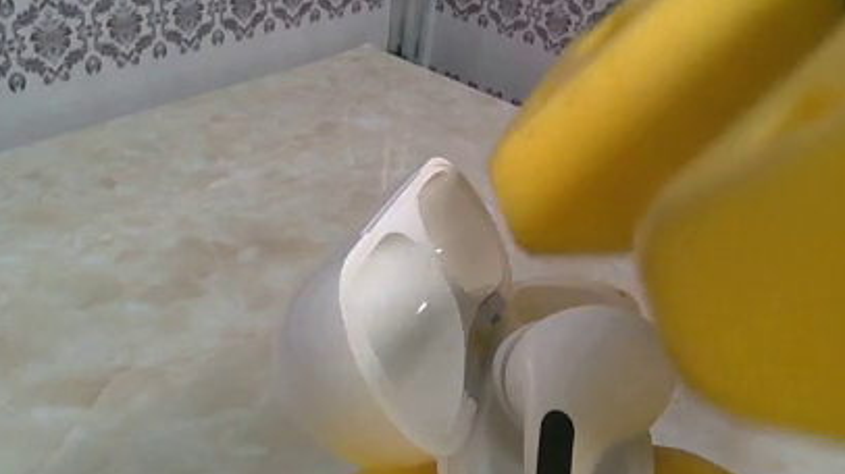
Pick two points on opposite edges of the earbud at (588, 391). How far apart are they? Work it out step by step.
Actual size ≈ 1.5 cm
Edges: (564, 310), (606, 453)
Apparent size = √((606 - 564)² + (453 - 310)²) = 149 px
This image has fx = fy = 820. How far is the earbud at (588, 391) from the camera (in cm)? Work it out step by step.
Distance from the camera = focal length · actual size / apparent size = 820 · 1.5 / 149 = 8.3 cm
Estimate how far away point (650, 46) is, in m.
0.104
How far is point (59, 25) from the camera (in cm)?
60.3
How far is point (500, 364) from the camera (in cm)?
8.4
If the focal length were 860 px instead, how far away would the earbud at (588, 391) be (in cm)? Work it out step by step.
Distance from the camera = focal length · actual size / apparent size = 860 · 1.5 / 149 = 8.7 cm
